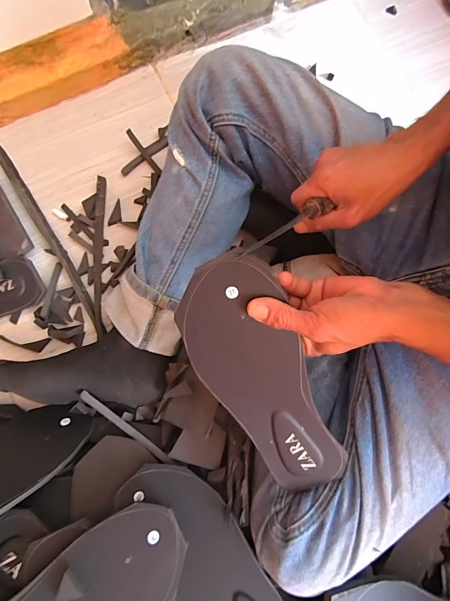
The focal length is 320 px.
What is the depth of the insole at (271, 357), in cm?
29.9
